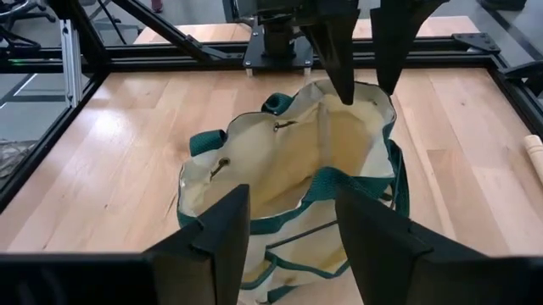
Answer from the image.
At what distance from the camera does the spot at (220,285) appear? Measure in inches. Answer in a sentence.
From where the picture was taken, the spot at (220,285) is about 2.6 in away.
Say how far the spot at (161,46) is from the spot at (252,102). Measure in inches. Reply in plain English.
Straight-line distance, the spot at (161,46) to the spot at (252,102): 10.0 in.
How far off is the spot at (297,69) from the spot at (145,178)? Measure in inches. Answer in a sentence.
distance from the spot at (145,178) to the spot at (297,69) is roughly 12.7 in
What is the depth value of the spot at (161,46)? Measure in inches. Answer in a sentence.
As far as I can tell, the spot at (161,46) is 22.0 in from the camera.
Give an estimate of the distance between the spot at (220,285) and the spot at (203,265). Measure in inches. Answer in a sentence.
From the spot at (220,285) to the spot at (203,265) it is 0.6 in.
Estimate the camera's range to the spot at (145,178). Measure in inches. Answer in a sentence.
Relative to the camera, the spot at (145,178) sits at a depth of 14.9 in.
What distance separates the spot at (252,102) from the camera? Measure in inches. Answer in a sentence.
The picture puts the spot at (252,102) at a depth of 18.2 in.
